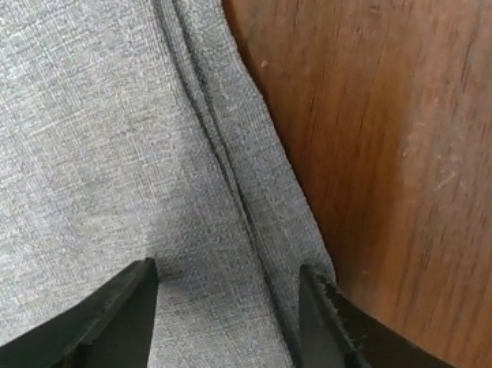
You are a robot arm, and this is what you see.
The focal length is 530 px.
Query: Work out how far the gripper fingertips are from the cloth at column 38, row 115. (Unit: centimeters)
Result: 7.0
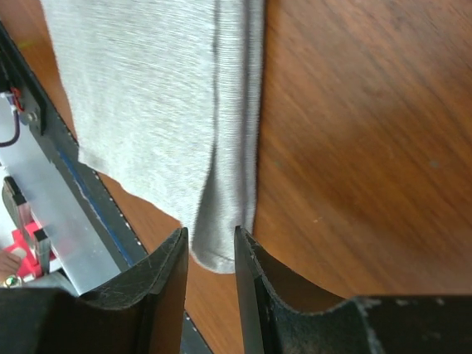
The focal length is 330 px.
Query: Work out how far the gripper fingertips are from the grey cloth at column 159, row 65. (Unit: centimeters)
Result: 11.2
